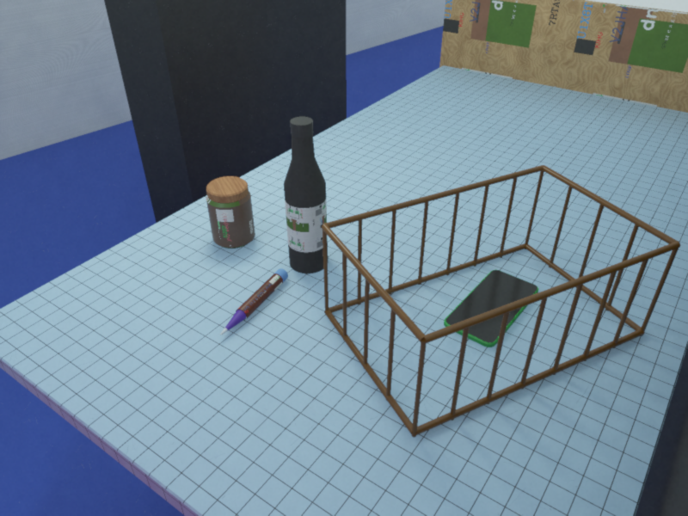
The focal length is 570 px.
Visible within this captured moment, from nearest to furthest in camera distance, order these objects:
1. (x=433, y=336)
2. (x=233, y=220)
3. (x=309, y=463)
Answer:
1. (x=433, y=336)
2. (x=309, y=463)
3. (x=233, y=220)

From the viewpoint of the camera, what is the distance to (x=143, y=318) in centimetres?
78.1

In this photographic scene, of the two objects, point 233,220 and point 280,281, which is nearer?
point 280,281

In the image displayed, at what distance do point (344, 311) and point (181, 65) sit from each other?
111.5cm

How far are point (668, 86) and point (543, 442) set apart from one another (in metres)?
1.129

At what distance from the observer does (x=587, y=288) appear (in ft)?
2.670

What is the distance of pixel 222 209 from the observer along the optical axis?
868mm

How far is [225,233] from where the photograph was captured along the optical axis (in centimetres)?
89.4

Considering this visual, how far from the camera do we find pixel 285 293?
82.3cm

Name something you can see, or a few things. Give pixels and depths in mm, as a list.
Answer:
- bottle [304,200]: 787 mm
- phone [489,298]: 798 mm
- marker [256,298]: 787 mm
- jar [230,211]: 871 mm

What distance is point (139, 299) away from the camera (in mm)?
814

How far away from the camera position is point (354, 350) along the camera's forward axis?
71.7 cm

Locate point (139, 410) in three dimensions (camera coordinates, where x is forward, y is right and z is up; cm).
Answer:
(65.3, -23.4, -17.5)

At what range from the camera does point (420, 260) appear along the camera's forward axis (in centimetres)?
81.2

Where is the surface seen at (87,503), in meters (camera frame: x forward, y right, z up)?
(1.288, -0.582, -0.556)

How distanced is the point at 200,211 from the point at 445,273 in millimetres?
451

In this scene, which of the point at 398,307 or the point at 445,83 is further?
the point at 445,83

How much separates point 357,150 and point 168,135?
71.9 cm
